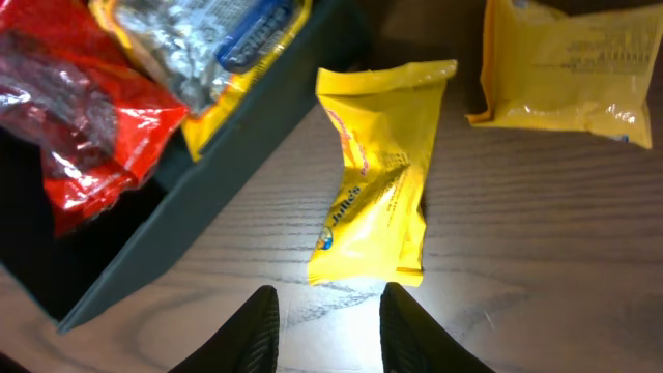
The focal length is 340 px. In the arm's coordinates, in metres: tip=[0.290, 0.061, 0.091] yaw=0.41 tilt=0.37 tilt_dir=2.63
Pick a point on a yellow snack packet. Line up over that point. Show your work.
Yellow snack packet: pixel (173, 34)
Where the gripper would land: (362, 236)
Offset right in the image ≈ -0.096 m
Offset up in the image ≈ 0.100 m
Image right, in the arm's axes = (cos(yaw), sin(yaw)) = (cos(0.41), sin(0.41)) = (0.917, 0.399)
Image up, in the arm's axes = (-sin(yaw), cos(yaw)) = (-0.399, 0.917)
Move = offset right × image right + offset up × image up = -0.096 × (0.917, 0.399) + 0.100 × (-0.399, 0.917) = (-0.128, 0.053) m
New position = tip + move = (0.290, 0.061) + (-0.128, 0.053) = (0.162, 0.114) m
Distance to move = √((-0.128)² + 0.053²) = 0.139 m
Lined up already (within 0.02 m)? 0.139 ≥ 0.02, so no
